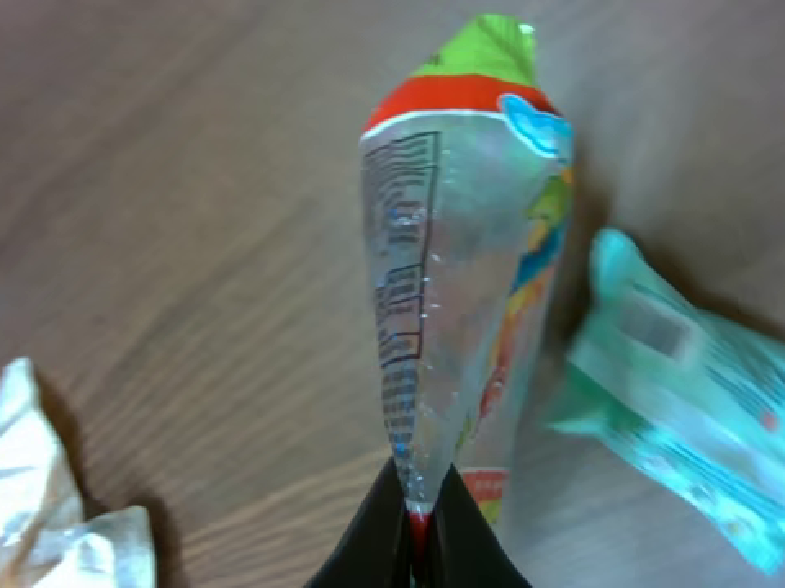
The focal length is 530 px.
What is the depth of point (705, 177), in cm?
20.3
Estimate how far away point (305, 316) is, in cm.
26.8
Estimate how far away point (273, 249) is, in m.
0.27
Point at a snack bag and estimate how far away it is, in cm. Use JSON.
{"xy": [744, 422], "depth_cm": 18.8}
